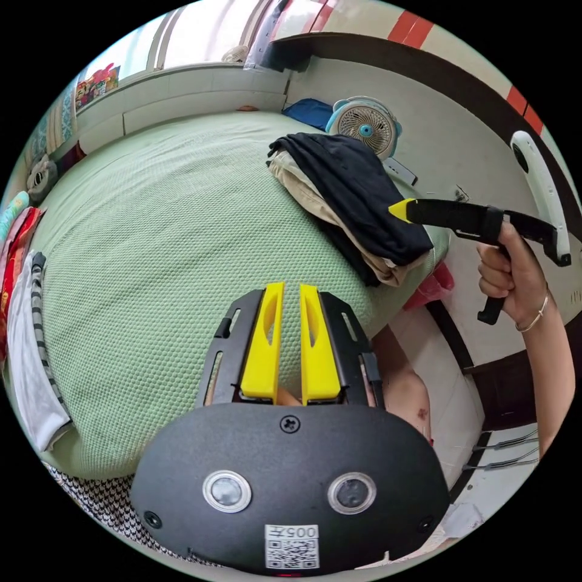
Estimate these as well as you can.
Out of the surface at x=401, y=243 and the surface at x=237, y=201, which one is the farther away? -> the surface at x=237, y=201
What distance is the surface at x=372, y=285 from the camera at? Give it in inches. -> 9.5 in
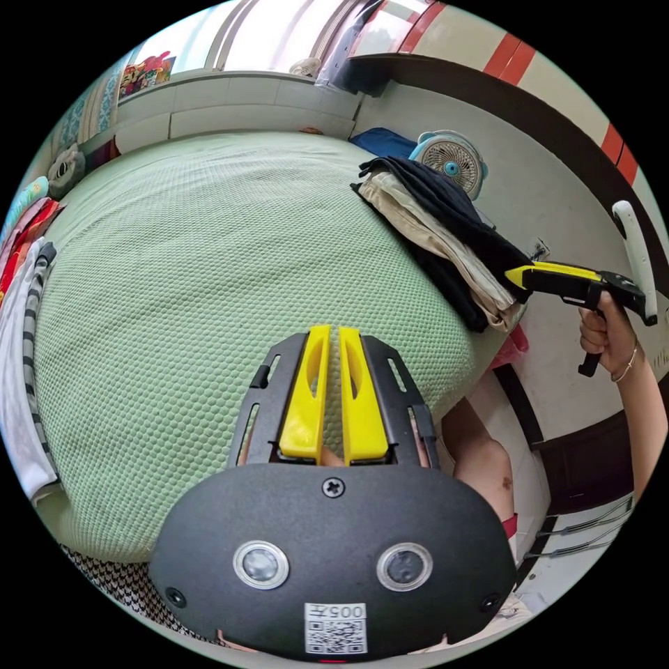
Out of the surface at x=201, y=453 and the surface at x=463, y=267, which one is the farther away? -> the surface at x=463, y=267
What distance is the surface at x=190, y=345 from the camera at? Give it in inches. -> 5.2 in
